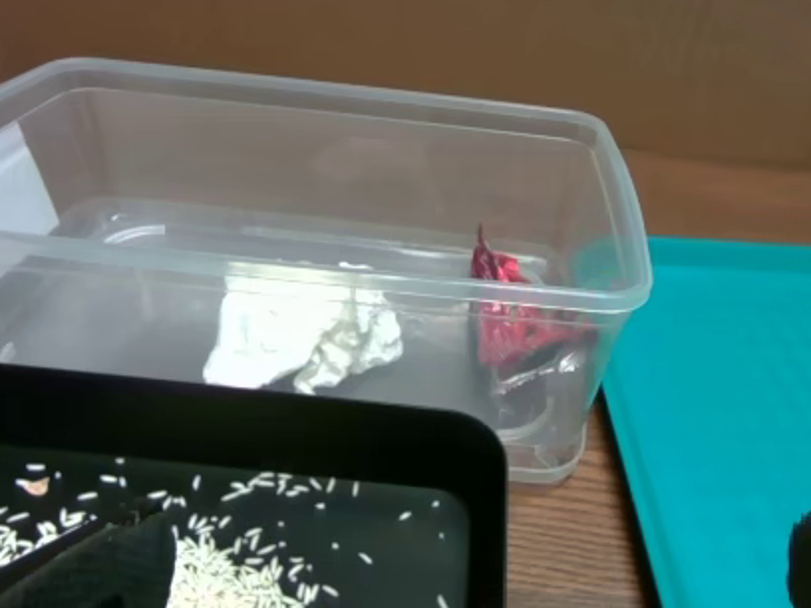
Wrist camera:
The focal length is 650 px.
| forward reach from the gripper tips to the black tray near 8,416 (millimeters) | 148 |
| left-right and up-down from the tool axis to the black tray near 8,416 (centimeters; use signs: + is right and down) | [-19.8, 8.6] |
